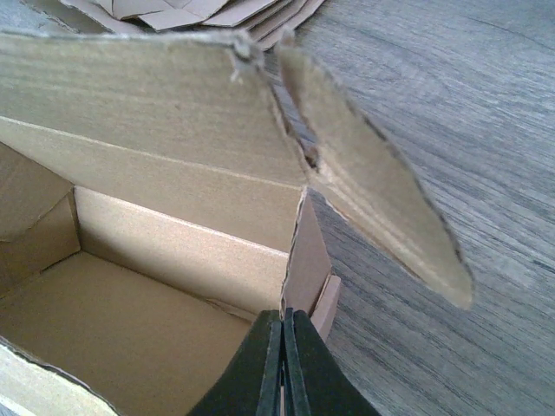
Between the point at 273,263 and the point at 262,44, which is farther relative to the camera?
the point at 262,44

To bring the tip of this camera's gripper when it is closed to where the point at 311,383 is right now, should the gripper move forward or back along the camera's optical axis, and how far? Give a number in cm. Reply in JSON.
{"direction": "back", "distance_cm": 3.9}

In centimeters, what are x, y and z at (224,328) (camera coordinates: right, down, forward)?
(-2.7, 6.4, 17.9)

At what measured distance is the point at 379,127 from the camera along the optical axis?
0.721 ft

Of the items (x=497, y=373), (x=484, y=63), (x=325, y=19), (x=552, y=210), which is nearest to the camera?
(x=497, y=373)

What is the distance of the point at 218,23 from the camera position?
0.24 metres

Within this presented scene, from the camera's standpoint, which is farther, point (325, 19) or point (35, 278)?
point (325, 19)

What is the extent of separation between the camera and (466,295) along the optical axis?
0.17 metres

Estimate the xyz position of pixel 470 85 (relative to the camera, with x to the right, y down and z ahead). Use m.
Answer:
(0.127, -0.080, 0.219)

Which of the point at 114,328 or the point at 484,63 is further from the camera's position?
the point at 484,63

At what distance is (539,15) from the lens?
0.744ft

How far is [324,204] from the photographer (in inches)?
8.25

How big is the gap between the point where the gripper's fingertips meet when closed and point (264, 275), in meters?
0.08

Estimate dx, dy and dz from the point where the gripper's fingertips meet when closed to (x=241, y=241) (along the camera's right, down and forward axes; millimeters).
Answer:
(-19, -17, 78)

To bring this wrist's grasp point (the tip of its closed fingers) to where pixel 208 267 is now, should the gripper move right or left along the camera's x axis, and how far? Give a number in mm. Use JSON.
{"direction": "left", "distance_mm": 39}

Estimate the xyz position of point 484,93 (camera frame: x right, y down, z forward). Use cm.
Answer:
(13.4, -7.4, 21.4)

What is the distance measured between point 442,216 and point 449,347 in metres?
0.07

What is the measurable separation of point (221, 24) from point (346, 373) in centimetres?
24.0

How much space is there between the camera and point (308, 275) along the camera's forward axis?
0.12 m

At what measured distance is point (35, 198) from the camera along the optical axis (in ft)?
0.62

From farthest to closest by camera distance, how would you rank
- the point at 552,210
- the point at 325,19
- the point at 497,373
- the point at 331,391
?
the point at 325,19 > the point at 552,210 > the point at 497,373 > the point at 331,391

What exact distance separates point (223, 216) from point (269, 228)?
2.4cm

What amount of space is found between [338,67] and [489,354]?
20.3cm

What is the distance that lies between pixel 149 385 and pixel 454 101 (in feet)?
0.77

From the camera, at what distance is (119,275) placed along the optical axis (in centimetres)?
20.5

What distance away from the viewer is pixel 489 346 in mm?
164

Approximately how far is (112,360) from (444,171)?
0.673 feet
